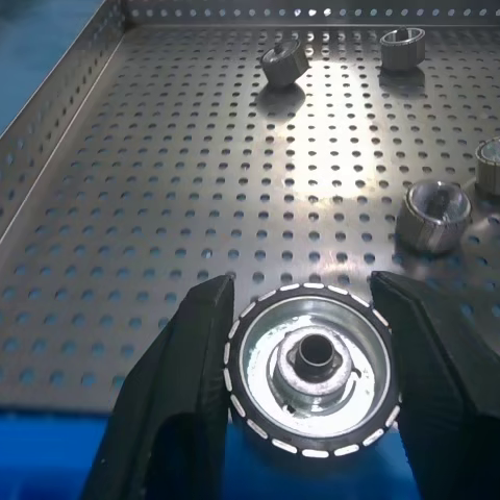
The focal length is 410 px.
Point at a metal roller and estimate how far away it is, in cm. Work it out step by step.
Pixel: (435, 214)
Opposite edges: (402, 206), (466, 227)
Span in the image = √((466 - 402)² + (227 - 206)²) = 67 px
True span ≈ 3.5 cm
Distance = focal length · true span / span in the image = 410 · 3.5 / 67 = 21.4 cm
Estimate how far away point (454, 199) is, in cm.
23.0
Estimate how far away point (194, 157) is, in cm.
28.8
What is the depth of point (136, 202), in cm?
26.4
